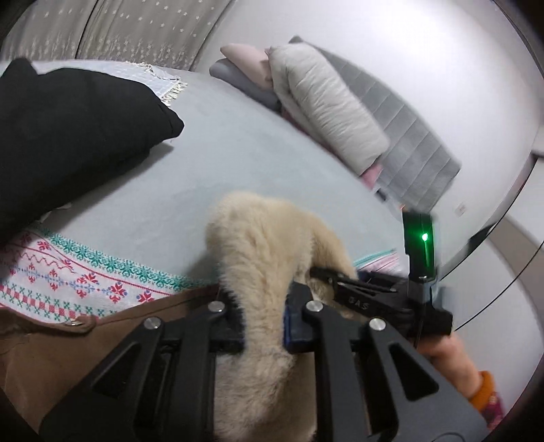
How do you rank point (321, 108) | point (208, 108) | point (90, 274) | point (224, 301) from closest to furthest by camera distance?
point (224, 301)
point (90, 274)
point (208, 108)
point (321, 108)

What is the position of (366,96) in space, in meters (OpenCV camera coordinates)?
(0.759, -0.894, 1.243)

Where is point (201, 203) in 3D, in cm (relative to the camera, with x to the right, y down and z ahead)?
(-8.5, -1.6, 27.1)

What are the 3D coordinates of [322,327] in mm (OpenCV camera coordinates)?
(21, 41, 67)

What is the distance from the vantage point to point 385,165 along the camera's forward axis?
1.309 meters

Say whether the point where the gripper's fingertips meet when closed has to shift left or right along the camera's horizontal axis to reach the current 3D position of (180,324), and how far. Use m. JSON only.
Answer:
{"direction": "left", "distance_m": 0.033}

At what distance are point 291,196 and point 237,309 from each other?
36.6cm

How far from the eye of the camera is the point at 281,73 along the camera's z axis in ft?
3.092

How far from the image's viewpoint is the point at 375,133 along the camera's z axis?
107.0cm

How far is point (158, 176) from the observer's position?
0.259m

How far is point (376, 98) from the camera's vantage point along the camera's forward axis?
48.10 inches

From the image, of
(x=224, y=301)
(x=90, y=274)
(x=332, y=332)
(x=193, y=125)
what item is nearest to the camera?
(x=332, y=332)

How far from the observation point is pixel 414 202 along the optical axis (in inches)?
51.13

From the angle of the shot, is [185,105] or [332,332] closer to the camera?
[332,332]

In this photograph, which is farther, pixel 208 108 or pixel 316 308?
pixel 208 108

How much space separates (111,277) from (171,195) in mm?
140

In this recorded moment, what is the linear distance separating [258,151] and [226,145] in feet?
0.338

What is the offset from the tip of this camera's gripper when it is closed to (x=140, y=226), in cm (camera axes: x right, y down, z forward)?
(-13.1, -2.3, 6.3)

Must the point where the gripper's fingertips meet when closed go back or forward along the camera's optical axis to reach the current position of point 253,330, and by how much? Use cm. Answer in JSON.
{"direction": "back", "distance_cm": 5.8}

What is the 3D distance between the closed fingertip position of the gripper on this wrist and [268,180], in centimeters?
31.5

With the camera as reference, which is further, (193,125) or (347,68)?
(347,68)

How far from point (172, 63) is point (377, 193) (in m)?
1.977

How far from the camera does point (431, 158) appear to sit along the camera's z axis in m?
1.162

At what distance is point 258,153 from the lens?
509 millimetres

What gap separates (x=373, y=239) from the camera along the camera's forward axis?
52.5cm

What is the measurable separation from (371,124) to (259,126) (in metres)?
0.800
